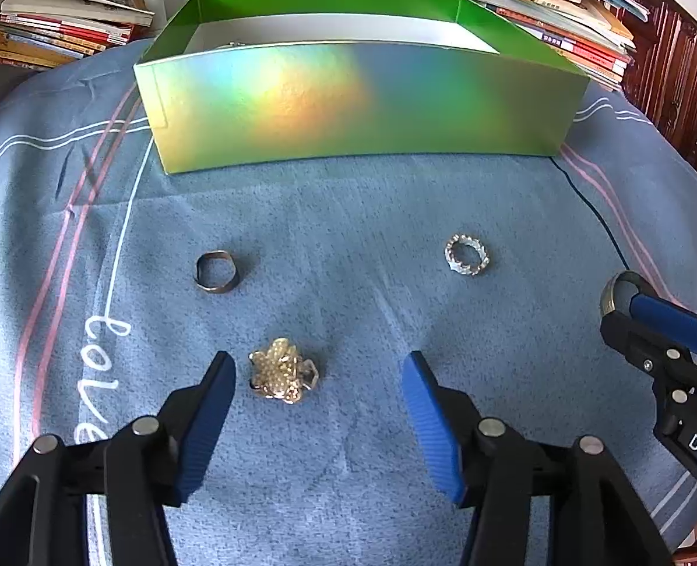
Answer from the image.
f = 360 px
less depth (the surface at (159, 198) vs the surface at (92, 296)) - the surface at (92, 296)
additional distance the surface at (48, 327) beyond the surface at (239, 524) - 1 inch
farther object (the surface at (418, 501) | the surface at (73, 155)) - the surface at (73, 155)
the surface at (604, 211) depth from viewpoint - 8 inches
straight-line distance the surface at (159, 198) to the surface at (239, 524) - 7 inches
